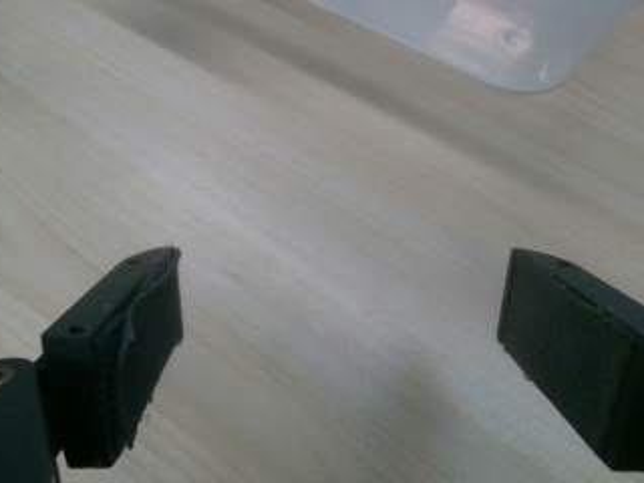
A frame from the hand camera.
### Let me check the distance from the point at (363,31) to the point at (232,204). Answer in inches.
3.9 in

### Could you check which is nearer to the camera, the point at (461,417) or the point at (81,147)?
the point at (461,417)

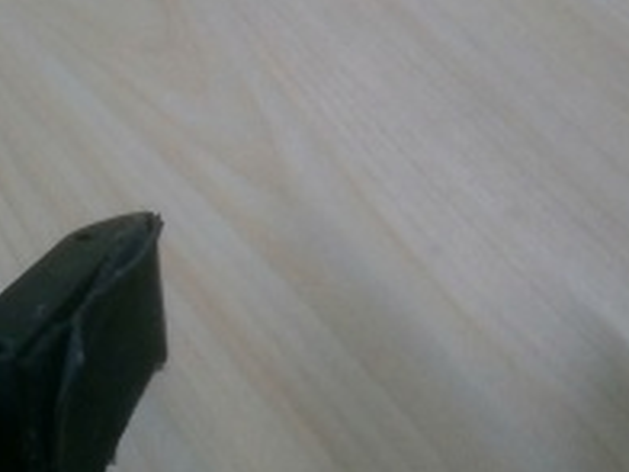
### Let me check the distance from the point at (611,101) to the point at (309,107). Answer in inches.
2.4 in

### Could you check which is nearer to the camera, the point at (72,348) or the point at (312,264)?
the point at (72,348)

